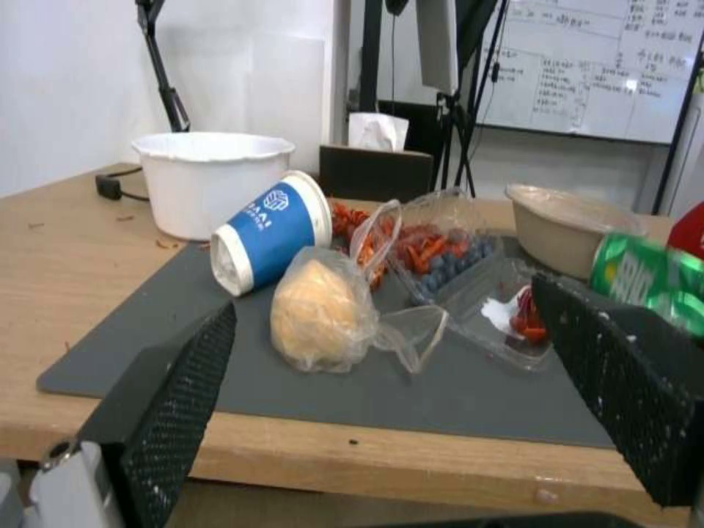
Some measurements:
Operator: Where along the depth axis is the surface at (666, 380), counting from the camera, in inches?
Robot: About 2.8 in.
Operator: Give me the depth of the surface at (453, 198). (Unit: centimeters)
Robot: About 50.5 cm.
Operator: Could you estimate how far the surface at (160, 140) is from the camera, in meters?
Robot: About 0.558 m.
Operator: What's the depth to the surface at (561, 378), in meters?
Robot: About 0.307 m.
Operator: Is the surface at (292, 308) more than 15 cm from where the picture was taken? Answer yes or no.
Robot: Yes.
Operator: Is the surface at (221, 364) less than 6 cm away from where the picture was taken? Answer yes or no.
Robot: No.
